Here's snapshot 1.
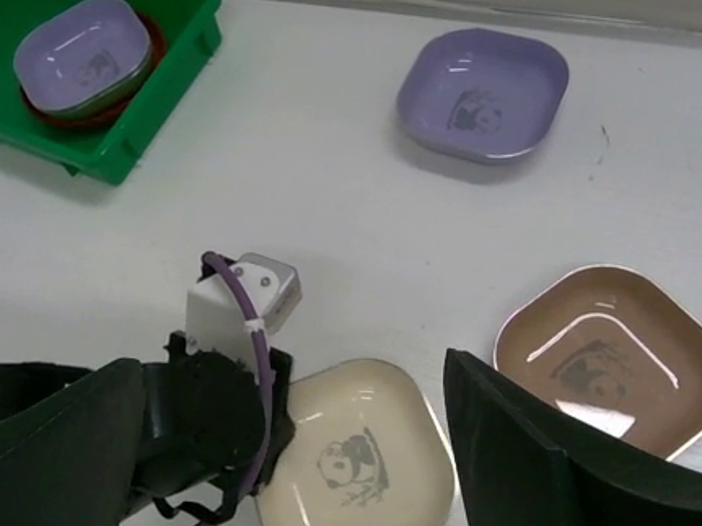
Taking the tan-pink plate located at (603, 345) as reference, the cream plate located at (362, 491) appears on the left side in the photo.
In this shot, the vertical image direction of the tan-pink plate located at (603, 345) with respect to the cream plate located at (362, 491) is up.
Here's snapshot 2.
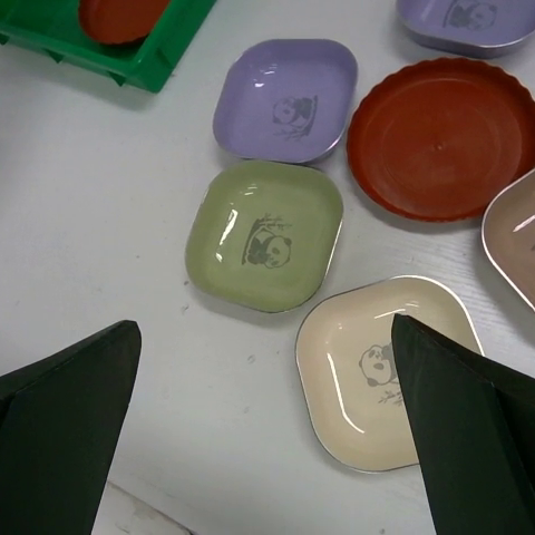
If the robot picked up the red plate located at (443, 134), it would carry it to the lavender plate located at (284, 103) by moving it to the left in the frame.
